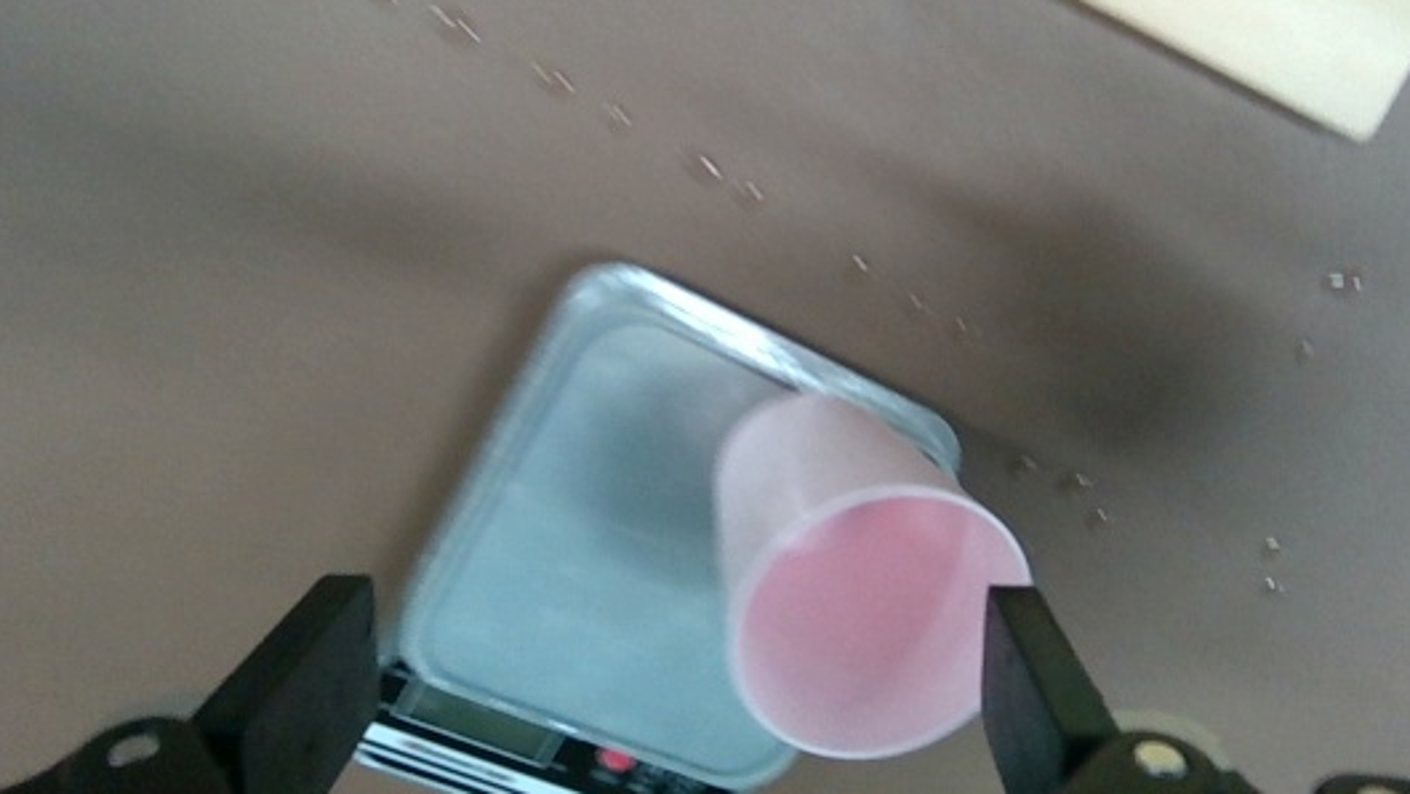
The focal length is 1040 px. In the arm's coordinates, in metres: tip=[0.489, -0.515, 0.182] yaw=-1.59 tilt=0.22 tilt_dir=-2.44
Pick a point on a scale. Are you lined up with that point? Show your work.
Scale: at (558, 691)
Going straight down, the gripper lands at: (635, 333)
Offset right in the picture ~ -0.032 m
Offset up in the picture ~ -0.123 m
Picture right, in the arm's axes = (cos(yaw), sin(yaw)) = (cos(-1.59), sin(-1.59)) = (-0.019, -1.000)
Picture up, in the arm's axes = (-sin(yaw), cos(yaw)) = (1.000, -0.019)
Move = offset right * picture right + offset up * picture up = -0.032 * (-0.019, -1.000) + (-0.123) * (1.000, -0.019) = (-0.122, 0.034) m
New position = tip + move = (0.489, -0.515) + (-0.122, 0.034) = (0.367, -0.481) m
Distance to move = sqrt((-0.122)**2 + 0.034**2) = 0.127 m
Lined up (within 0.02 m)? 0.127 >= 0.02, so no
